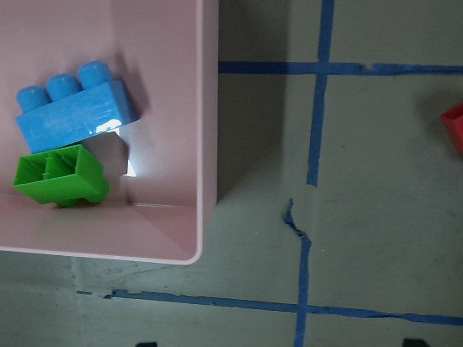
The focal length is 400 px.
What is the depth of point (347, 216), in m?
0.381
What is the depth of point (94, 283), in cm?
43.9
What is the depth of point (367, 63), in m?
0.336
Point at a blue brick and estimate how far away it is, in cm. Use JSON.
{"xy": [77, 115], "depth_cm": 34.3}
